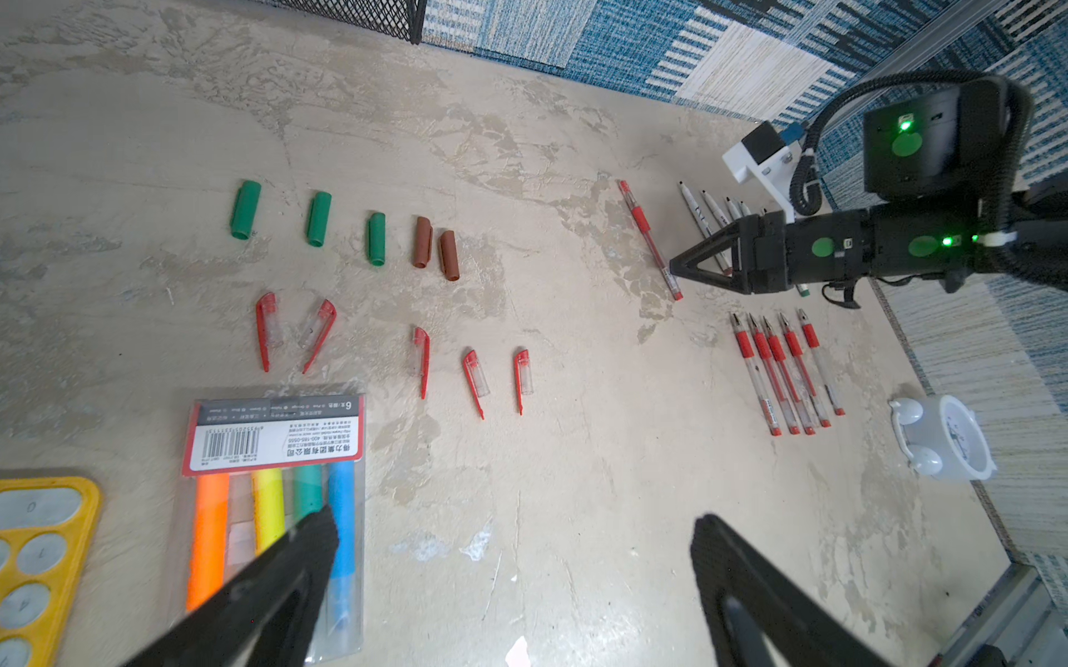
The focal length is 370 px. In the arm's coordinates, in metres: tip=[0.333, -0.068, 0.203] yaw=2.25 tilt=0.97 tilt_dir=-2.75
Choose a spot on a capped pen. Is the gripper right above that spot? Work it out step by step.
Capped pen: pixel (649, 240)
Where the gripper would land: (413, 521)
Gap right in the image ≈ 0.238 m
Gap up in the image ≈ 0.273 m
Image right, in the arm's axes = (cos(yaw), sin(yaw)) = (cos(2.25), sin(2.25)) = (-0.628, 0.778)
Image up, in the arm's axes = (-sin(yaw), cos(yaw)) = (-0.778, -0.628)
Move = gap right × image right + gap up × image up = 0.238 × (-0.628, 0.778) + 0.273 × (-0.778, -0.628) = (-0.362, 0.014) m
Target = tip + move = (0.333, -0.068) + (-0.362, 0.014) = (-0.029, -0.054) m
Length of the move = √((-0.362)² + 0.014²) = 0.362 m
Lined up (within 0.02 m)? 0.362 ≥ 0.02, so no
